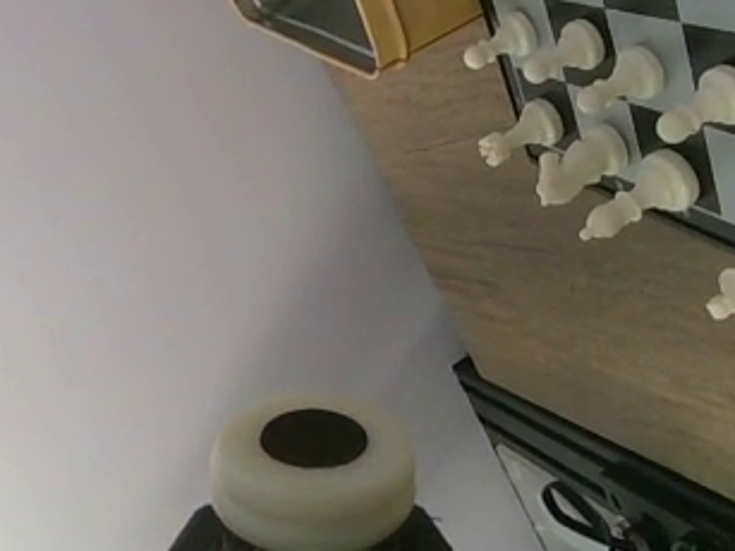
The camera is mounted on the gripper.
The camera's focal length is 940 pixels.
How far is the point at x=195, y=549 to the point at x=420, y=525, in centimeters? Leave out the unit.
2.1
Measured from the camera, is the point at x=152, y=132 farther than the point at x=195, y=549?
Yes
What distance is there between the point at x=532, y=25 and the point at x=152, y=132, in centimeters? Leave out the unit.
38.5
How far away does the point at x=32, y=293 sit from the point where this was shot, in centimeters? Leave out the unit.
62.9
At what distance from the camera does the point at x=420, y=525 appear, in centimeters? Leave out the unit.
8.7
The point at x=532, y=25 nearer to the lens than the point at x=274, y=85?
Yes
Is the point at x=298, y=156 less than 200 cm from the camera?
Yes
